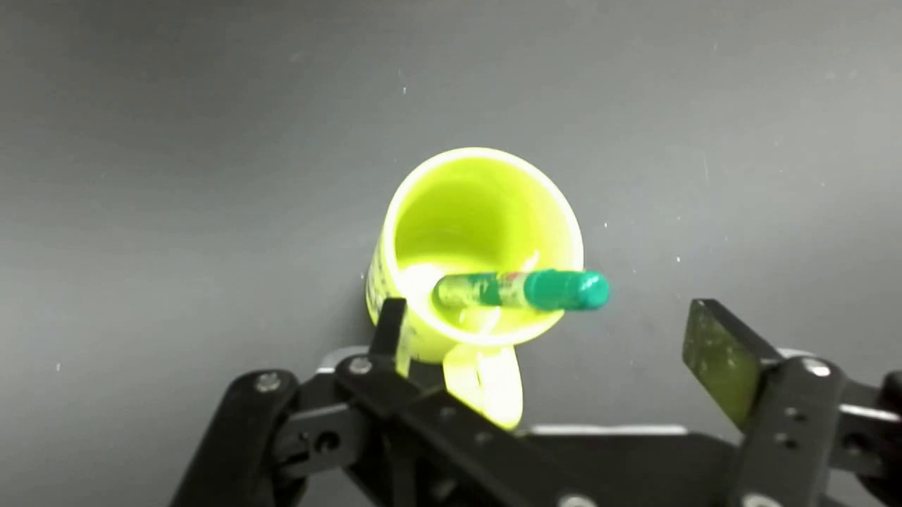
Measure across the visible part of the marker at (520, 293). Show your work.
Physical size ≈ 1.4 cm
Opposite edges: (520, 272), (520, 308)
Size in the image = 308 − 272 = 36 px
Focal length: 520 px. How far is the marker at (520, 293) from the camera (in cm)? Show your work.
Depth = focal length × physical size / size in the image = 520 × 1.4 / 36 = 20.2 cm
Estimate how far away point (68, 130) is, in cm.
27.2
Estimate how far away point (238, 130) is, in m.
0.294
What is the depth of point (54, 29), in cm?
28.4
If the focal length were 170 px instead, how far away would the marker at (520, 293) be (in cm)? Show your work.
Depth = focal length × physical size / size in the image = 170 × 1.4 / 36 = 6.6 cm
